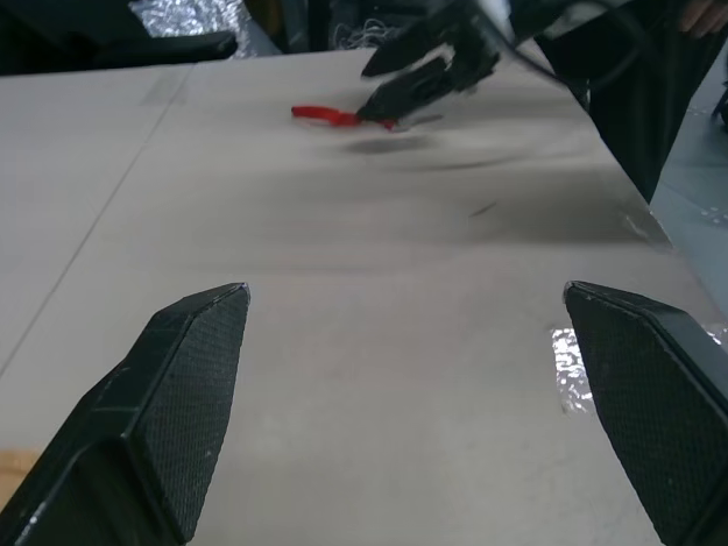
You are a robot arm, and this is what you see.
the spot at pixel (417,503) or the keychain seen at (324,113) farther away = keychain seen at (324,113)
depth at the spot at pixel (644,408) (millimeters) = 73
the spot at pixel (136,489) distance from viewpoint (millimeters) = 60
